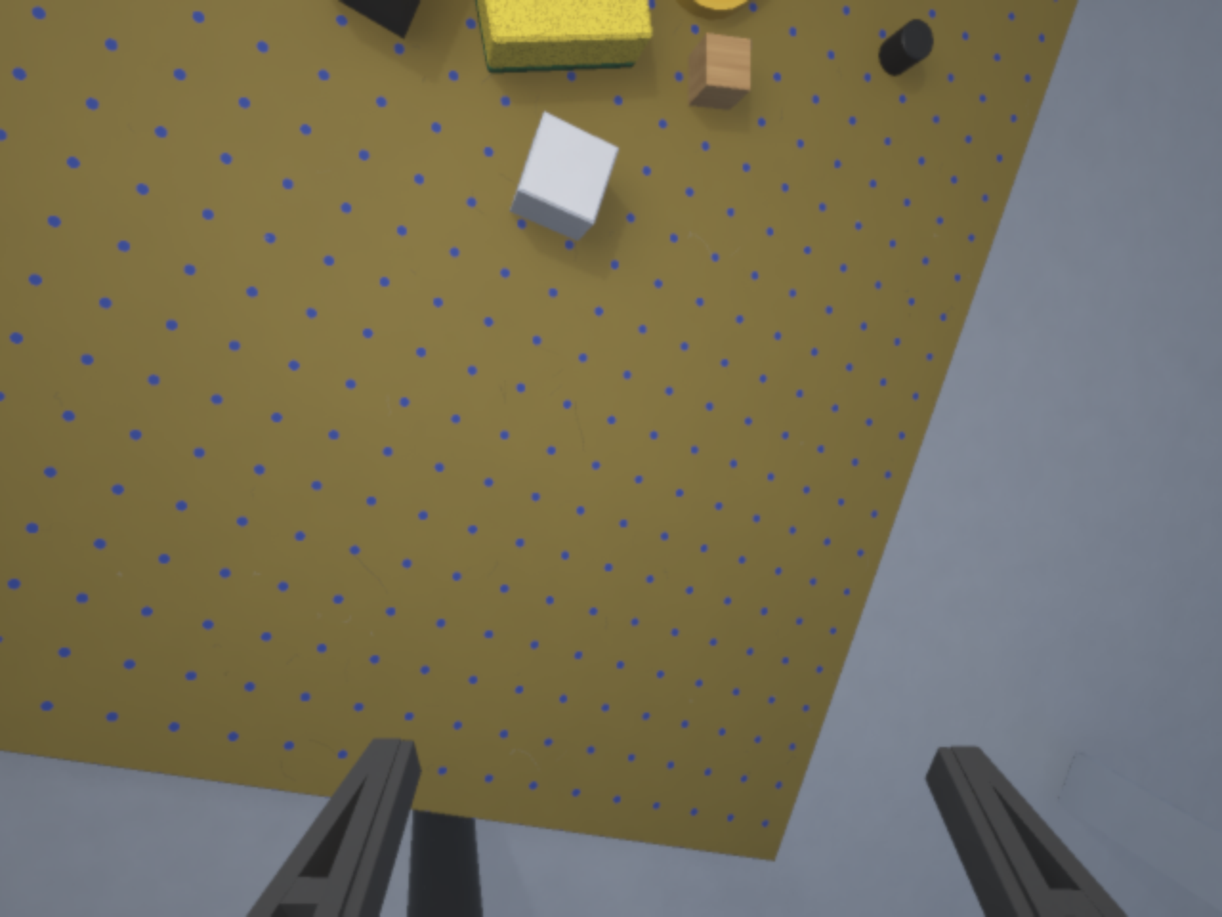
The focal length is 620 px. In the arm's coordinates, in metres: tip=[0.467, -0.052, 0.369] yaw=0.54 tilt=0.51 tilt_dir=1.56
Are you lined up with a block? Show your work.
Block: pixel (718, 71)
Going straight down, the gripper lands at: (501, 488)
Offset right in the picture ≈ 0.130 m
Offset up in the picture ≈ 0.252 m
Picture right, in the arm's axes = (cos(yaw), sin(yaw)) = (cos(0.54), sin(0.54)) = (0.858, 0.514)
Picture up, in the arm's axes = (-sin(yaw), cos(yaw)) = (-0.514, 0.858)
Move = offset right · picture right + offset up · picture up = 0.130 · (0.858, 0.514) + 0.252 · (-0.514, 0.858) = (-0.018, 0.283) m
Goal = tip + move = (0.467, -0.052) + (-0.018, 0.283) = (0.449, 0.231) m
Distance to move = √((-0.018)² + 0.283²) = 0.284 m
Lined up (within 0.02 m)? 0.284 ≥ 0.02, so no
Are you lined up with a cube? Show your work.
Cube: pixel (564, 178)
Going straight down, the gripper lands at: (501, 488)
Offset right in the picture ≈ 0.032 m
Offset up in the picture ≈ 0.176 m
Picture right, in the arm's axes = (cos(yaw), sin(yaw)) = (cos(0.54), sin(0.54)) = (0.858, 0.514)
Picture up, in the arm's axes = (-sin(yaw), cos(yaw)) = (-0.514, 0.858)
Move = offset right · picture right + offset up · picture up = 0.032 · (0.858, 0.514) + 0.176 · (-0.514, 0.858) = (-0.063, 0.167) m
Goal = tip + move = (0.467, -0.052) + (-0.063, 0.167) = (0.404, 0.115) m
Distance to move = √((-0.063)² + 0.167²) = 0.178 m
Lined up (within 0.02 m)? 0.178 ≥ 0.02, so no
